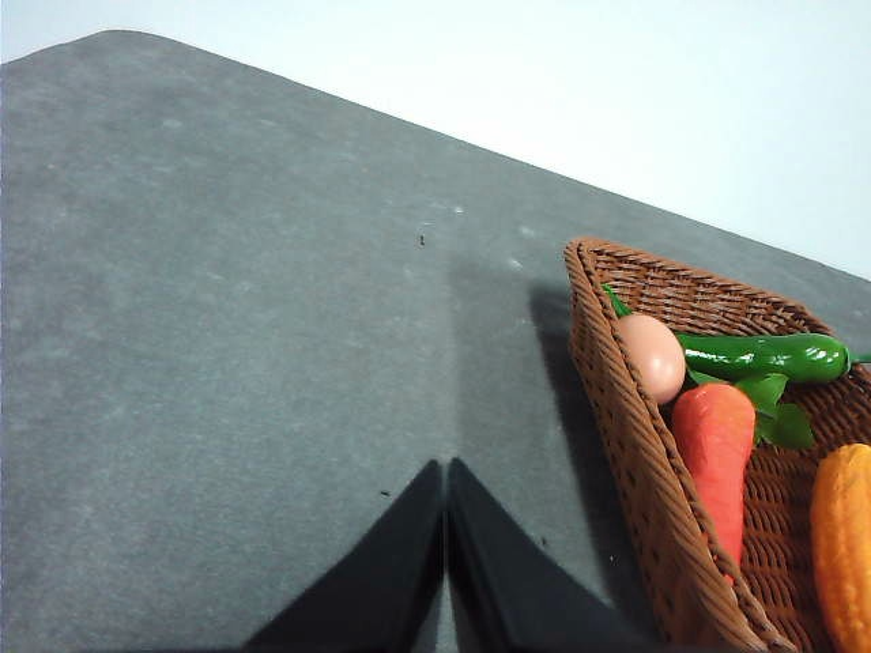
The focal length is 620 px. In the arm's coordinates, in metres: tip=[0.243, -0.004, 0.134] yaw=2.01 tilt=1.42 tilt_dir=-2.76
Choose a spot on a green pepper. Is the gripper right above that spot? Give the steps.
Green pepper: at (764, 355)
Going straight down, the gripper lands: below the picture
Error right in the picture ≈ 0.227 m
Error up in the picture ≈ 0.237 m
Picture right, in the arm's axes = (cos(yaw), sin(yaw)) = (cos(2.01), sin(2.01)) = (-0.425, 0.905)
Picture up, in the arm's axes = (-sin(yaw), cos(yaw)) = (-0.905, -0.425)
Move = error right × picture right + error up × picture up = 0.227 × (-0.425, 0.905) + 0.237 × (-0.905, -0.425) = (-0.311, 0.105) m
New position = tip + move = (0.243, -0.004) + (-0.311, 0.105) = (-0.068, 0.101) m
Distance to move = √((-0.311)² + 0.105²) = 0.328 m
Lined up (within 0.02 m)? 0.328 ≥ 0.02, so no
